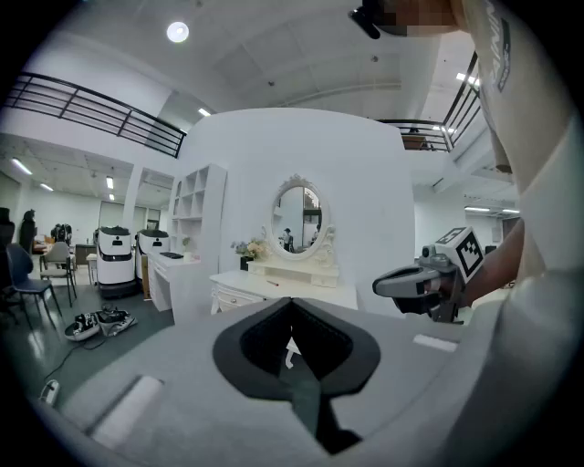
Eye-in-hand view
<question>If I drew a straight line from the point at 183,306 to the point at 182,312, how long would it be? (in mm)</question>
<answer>66 mm</answer>
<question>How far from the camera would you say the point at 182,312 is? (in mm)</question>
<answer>Depth: 1137 mm.</answer>
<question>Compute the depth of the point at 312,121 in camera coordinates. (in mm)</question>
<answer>Approximately 1210 mm.</answer>
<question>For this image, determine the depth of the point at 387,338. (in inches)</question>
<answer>It's roughly 1.6 in from the lens.</answer>
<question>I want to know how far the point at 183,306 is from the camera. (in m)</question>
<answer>The camera is 1.170 m from the point at 183,306.</answer>
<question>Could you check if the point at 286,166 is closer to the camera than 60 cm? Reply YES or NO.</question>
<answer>NO.</answer>
